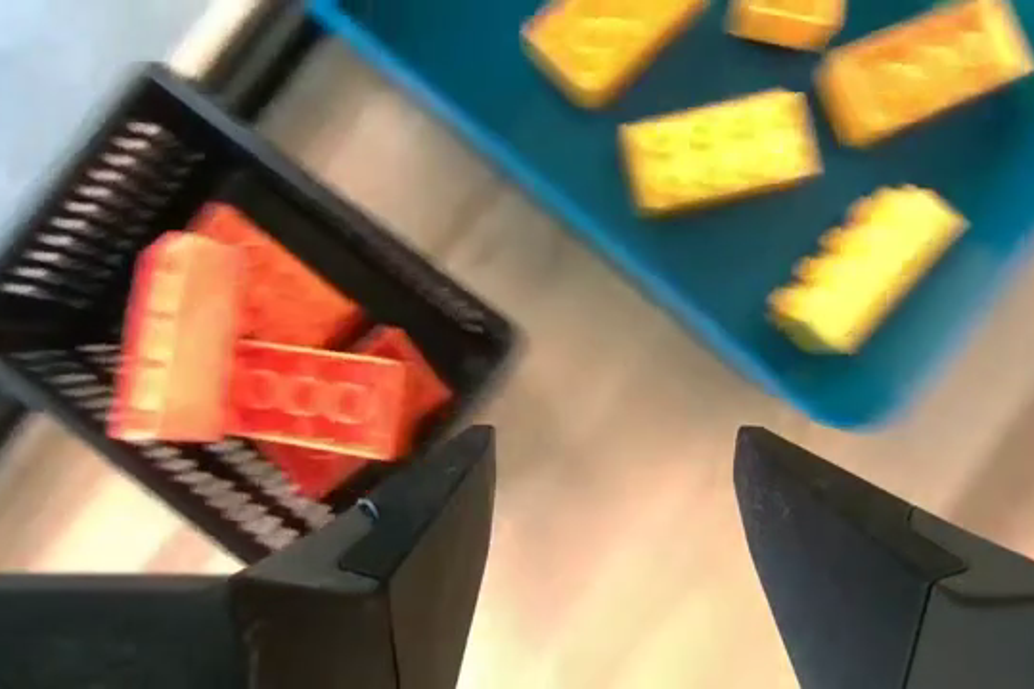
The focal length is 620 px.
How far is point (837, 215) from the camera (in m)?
0.249
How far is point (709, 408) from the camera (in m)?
0.249
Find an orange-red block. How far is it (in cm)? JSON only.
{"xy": [179, 328], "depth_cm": 18.9}
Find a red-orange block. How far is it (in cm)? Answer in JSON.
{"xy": [320, 400], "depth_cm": 20.3}
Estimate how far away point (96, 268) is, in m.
0.227
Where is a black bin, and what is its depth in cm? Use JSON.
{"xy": [171, 159], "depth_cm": 22.4}
